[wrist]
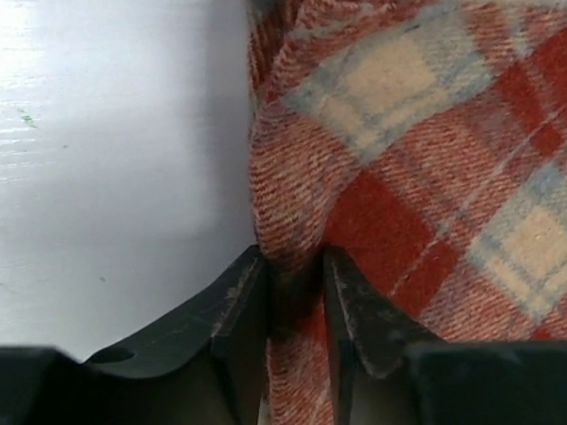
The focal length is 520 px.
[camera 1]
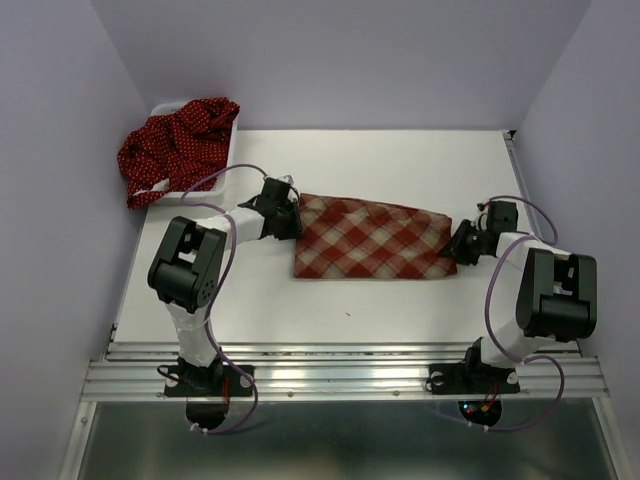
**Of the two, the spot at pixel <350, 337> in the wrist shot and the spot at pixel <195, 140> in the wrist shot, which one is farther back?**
spot at pixel <195, 140> in the wrist shot

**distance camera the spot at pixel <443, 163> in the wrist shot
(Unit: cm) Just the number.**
14.3

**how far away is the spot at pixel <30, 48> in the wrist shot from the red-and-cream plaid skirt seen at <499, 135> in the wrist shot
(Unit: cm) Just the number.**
12.1

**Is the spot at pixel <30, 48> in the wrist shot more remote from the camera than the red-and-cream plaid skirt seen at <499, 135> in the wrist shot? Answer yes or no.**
no

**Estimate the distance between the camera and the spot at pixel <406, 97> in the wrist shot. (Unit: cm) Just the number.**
13.2

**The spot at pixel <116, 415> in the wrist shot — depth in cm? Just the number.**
4.3

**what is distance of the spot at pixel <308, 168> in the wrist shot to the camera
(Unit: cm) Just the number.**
12.8

